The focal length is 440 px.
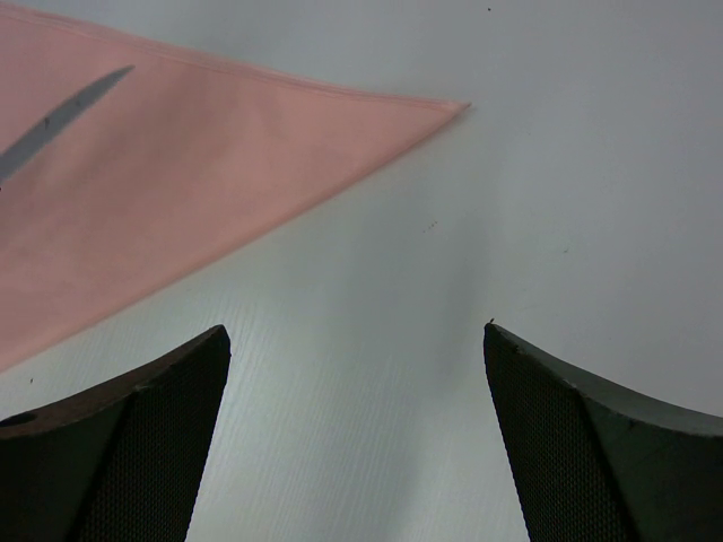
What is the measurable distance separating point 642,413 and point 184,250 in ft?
1.130

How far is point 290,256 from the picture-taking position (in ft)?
1.159

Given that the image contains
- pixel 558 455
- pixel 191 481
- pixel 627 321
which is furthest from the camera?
pixel 627 321

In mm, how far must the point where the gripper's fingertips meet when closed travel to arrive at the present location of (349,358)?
194

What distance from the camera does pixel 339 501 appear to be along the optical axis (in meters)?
0.321

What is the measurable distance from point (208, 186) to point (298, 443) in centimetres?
21.8

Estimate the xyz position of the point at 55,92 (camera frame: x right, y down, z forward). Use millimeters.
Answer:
(-273, -162, 393)

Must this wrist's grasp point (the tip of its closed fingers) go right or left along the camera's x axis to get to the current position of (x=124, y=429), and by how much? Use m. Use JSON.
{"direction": "left", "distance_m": 0.043}

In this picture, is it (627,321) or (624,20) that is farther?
(624,20)

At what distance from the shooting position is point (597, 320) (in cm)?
32.9

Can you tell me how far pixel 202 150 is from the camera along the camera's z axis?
0.373 m

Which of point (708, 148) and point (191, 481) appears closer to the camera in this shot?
point (191, 481)

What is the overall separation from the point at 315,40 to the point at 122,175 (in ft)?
0.669

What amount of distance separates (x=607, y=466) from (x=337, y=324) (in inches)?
10.75

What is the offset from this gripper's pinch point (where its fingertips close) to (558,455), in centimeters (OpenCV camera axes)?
(4.5, 1.9, -5.5)

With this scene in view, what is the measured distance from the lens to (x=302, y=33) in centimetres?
38.6

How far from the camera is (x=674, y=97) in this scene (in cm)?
35.4

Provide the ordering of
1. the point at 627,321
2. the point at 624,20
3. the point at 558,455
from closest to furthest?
1. the point at 558,455
2. the point at 627,321
3. the point at 624,20

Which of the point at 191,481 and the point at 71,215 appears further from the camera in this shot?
the point at 71,215

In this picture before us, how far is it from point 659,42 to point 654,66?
0.87 inches

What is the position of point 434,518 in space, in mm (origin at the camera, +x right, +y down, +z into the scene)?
(54, 177, 315)

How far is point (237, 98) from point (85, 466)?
36.1 centimetres

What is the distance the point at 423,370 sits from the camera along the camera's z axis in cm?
33.2

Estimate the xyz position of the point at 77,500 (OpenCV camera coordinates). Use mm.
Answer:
(-45, 37, 70)

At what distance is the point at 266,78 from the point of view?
14.95 inches

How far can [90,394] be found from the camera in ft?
0.298

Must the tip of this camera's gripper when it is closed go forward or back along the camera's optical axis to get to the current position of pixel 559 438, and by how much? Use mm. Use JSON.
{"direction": "back", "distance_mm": 55}
